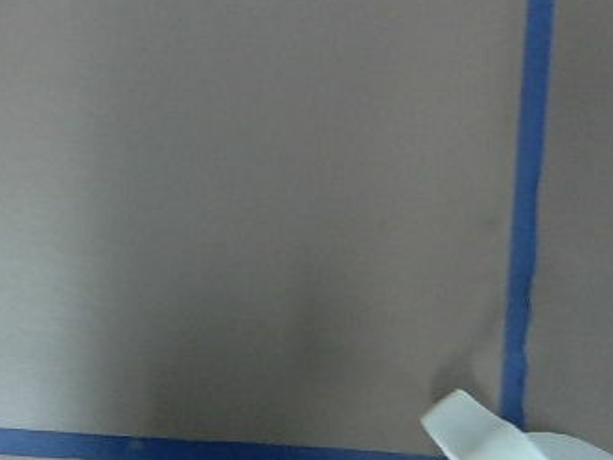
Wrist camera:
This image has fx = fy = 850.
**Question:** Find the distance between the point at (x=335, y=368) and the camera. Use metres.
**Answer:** 0.340 metres from the camera.

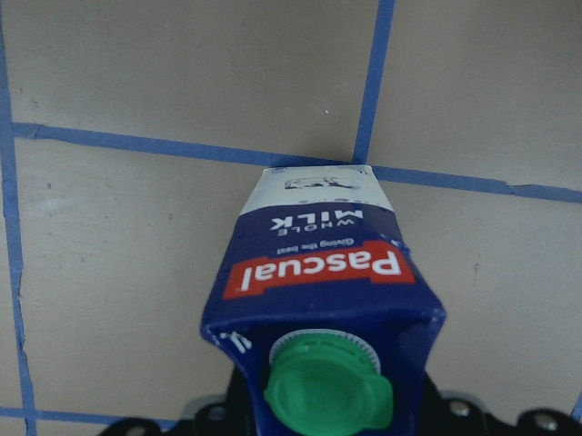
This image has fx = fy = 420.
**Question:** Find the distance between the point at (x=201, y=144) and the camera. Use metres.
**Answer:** 0.284 metres from the camera.

